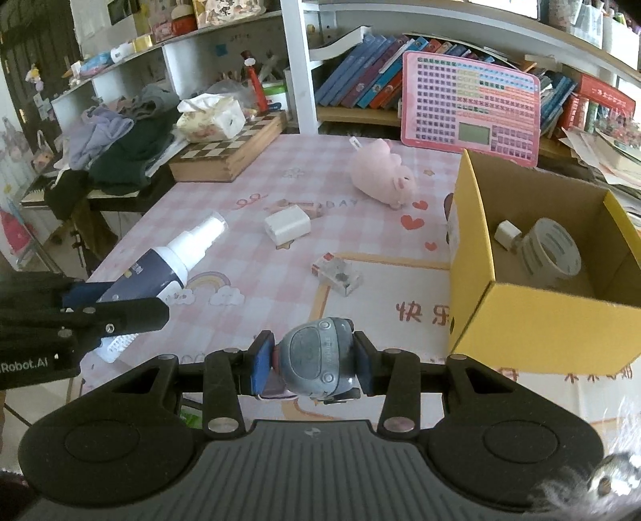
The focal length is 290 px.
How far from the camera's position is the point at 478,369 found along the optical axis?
3.11 inches

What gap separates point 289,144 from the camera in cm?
62.6

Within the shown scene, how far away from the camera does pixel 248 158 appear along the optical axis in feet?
1.856

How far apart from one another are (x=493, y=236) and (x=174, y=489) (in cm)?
44.0

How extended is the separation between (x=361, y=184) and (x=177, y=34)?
68.7 centimetres

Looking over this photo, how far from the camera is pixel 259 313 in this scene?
0.323 metres

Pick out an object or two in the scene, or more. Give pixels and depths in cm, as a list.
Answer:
- open yellow cardboard box (533, 321): 17.9 cm
- white charger cube (287, 225): 38.2 cm
- small white plug (507, 235): 33.2 cm
- rounded grey-blue gadget (317, 357): 12.4 cm
- pink plush pig (381, 172): 40.4 cm

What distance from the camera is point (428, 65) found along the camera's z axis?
0.488m

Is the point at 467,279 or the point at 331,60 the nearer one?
the point at 467,279

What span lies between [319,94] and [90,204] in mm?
645

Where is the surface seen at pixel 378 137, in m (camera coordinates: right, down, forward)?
(0.162, -0.305, 0.645)

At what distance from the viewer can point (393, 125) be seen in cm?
60.3

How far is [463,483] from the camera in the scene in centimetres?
3.7

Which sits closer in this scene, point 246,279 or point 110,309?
point 110,309

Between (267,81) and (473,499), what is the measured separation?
0.863m

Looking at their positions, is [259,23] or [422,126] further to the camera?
[259,23]

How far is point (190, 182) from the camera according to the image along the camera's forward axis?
55.5 centimetres

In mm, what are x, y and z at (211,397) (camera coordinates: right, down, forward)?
(-24, 32, 67)
